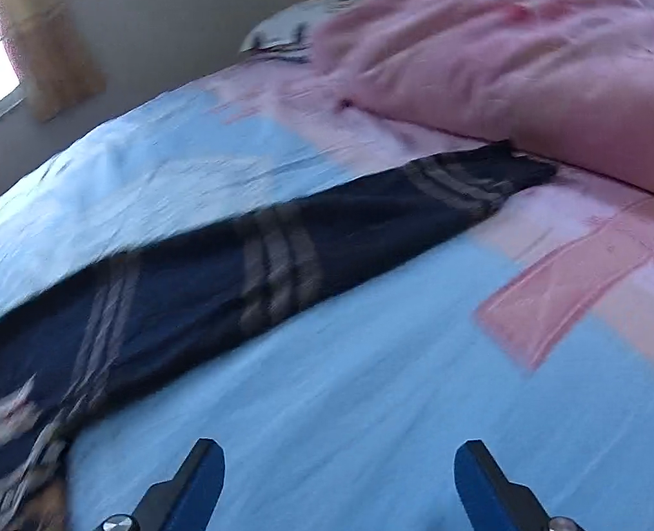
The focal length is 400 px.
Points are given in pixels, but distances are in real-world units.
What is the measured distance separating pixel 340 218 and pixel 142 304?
0.177 m

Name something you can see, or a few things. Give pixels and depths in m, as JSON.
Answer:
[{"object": "pink pillow", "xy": [560, 72], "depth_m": 0.284}, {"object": "sweater", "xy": [89, 336], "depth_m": 0.287}]

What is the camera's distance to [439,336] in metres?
0.208

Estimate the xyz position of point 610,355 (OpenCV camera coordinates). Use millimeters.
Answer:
(145, 39, 161)

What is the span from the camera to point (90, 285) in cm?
34.3

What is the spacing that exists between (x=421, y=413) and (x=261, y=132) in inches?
19.70

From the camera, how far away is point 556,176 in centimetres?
31.2

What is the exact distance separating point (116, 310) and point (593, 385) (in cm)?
34.4

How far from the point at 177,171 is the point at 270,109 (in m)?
0.207

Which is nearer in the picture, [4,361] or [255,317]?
[255,317]

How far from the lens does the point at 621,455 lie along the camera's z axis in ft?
0.399

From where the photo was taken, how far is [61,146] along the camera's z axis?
174.2 centimetres

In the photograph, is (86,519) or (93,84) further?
(93,84)

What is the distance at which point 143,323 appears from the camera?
0.922ft

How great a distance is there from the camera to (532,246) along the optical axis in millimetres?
243

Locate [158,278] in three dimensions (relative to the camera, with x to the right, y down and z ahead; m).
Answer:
(-0.147, 0.007, 0.325)

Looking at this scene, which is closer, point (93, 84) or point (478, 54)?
point (478, 54)

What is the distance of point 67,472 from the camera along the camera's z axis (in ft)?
0.602
